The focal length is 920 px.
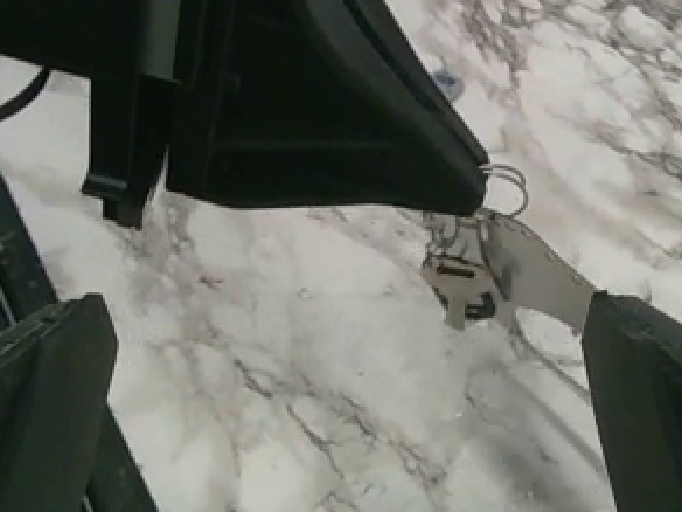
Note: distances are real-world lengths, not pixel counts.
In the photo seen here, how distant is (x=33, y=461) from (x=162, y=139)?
0.392ft

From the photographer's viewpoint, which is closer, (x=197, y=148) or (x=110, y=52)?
(x=110, y=52)

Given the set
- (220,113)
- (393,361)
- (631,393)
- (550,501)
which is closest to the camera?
(631,393)

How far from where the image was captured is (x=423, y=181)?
249 millimetres

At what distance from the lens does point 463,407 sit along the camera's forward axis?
0.423 m

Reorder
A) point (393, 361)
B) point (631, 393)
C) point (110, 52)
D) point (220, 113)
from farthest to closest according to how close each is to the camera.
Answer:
1. point (393, 361)
2. point (220, 113)
3. point (110, 52)
4. point (631, 393)

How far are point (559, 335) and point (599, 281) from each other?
35 millimetres

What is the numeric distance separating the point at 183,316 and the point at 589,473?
0.740 feet

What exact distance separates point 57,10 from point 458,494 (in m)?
0.281

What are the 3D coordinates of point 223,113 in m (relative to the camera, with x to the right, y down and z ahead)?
(-0.029, -0.035, 0.224)

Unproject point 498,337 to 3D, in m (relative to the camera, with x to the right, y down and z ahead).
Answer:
(0.075, 0.039, 0.438)

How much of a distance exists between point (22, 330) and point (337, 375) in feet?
1.084

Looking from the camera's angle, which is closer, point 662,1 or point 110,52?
point 110,52

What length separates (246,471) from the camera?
0.436 meters

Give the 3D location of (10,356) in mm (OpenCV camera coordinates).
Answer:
(-41, 12, 115)

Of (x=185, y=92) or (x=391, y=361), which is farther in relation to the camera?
(x=391, y=361)

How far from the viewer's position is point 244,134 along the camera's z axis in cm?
23.0

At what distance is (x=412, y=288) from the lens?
1.533ft

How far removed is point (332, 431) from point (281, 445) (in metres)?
0.025

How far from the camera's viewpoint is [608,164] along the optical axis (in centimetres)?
47.7

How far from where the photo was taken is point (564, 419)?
0.406 meters

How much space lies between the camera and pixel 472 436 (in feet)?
1.360

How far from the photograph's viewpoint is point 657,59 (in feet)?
1.667
